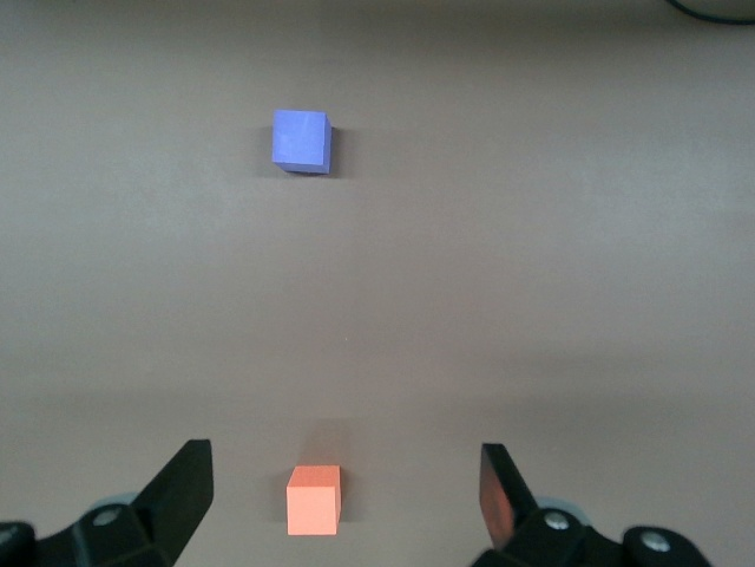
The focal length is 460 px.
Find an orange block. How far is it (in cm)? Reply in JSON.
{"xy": [313, 490], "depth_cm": 57.0}
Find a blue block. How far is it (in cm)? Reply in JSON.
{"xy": [300, 130], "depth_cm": 52.7}
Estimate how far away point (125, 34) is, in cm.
57.5
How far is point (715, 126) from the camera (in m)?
0.583
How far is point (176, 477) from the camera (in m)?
0.124
